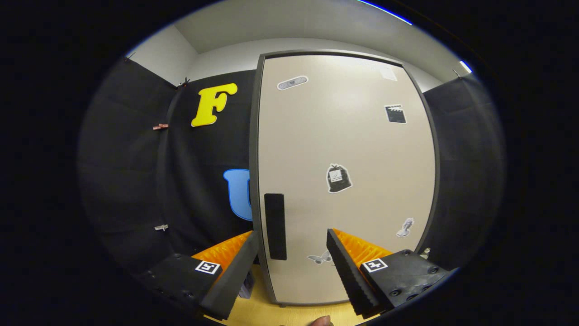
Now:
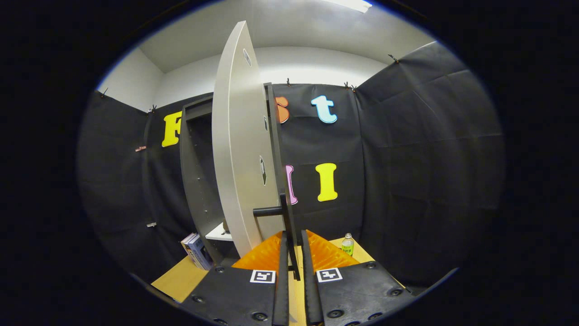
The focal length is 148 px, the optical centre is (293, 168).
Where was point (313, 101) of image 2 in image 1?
hidden
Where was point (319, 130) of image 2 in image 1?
hidden
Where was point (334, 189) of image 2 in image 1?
hidden
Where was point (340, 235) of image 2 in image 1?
hidden
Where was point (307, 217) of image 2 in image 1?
hidden
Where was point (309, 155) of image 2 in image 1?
hidden
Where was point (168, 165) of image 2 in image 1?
[196, 150]
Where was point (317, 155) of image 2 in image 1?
hidden
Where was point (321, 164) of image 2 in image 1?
hidden
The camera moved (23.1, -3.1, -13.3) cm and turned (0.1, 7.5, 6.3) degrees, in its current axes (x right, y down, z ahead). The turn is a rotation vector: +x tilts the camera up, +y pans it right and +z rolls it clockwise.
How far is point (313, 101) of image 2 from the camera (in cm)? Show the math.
In image 1: hidden, so can't triangulate
Depth ≈ 94.1 cm
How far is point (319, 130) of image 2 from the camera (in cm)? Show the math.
In image 1: hidden, so can't triangulate
Depth ≈ 94.3 cm
